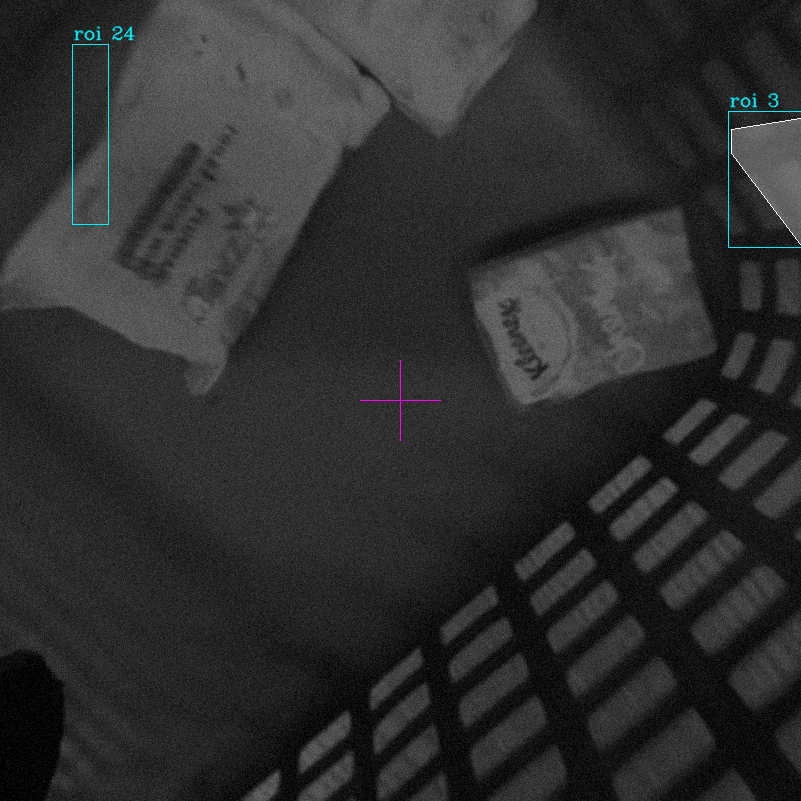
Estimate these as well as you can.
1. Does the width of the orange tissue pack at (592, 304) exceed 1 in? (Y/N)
Y
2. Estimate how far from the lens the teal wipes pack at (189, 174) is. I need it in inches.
It's roughly 9.9 in from the lens.
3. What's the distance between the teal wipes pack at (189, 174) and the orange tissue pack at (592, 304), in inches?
Approximately 5.4 in.
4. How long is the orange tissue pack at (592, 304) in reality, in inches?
Looks like 2.9 in.
